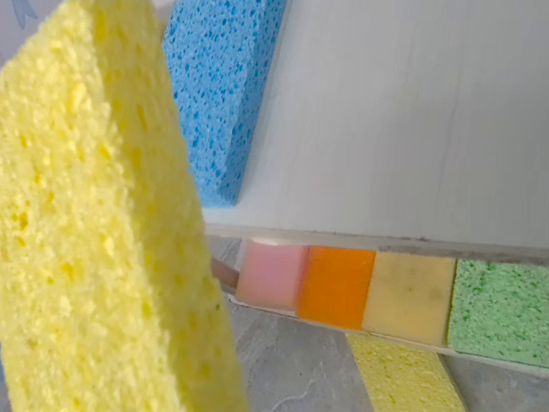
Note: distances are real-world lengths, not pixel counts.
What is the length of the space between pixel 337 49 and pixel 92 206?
16.6 cm

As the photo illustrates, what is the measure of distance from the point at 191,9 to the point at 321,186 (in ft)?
0.46

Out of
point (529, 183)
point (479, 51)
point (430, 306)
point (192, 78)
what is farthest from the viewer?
point (430, 306)

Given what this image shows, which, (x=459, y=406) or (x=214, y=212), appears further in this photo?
(x=459, y=406)

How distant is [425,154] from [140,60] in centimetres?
12.8

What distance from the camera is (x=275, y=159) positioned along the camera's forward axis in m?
0.23

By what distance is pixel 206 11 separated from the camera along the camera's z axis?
285mm

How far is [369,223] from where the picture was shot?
0.20 m

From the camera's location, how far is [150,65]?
0.321 feet

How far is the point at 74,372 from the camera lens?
10.8 centimetres

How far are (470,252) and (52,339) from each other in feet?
0.44

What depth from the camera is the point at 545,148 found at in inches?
6.94

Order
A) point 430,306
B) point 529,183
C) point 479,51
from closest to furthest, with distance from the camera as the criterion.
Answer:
point 529,183 → point 479,51 → point 430,306

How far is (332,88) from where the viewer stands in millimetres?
231

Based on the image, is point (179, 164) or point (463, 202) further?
point (463, 202)

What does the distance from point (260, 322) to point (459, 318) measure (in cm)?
26.9

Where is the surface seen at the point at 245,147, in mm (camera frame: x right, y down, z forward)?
(-16, -25, 245)

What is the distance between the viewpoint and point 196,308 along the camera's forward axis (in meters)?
0.09

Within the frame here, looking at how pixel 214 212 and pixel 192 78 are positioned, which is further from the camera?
pixel 192 78

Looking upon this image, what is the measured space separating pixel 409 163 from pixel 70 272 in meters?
0.13

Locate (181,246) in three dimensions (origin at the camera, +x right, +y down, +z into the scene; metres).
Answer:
(-0.018, 0.007, 0.095)

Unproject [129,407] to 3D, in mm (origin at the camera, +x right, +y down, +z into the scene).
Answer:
(-28, 35, 96)

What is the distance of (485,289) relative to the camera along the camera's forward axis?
436 mm
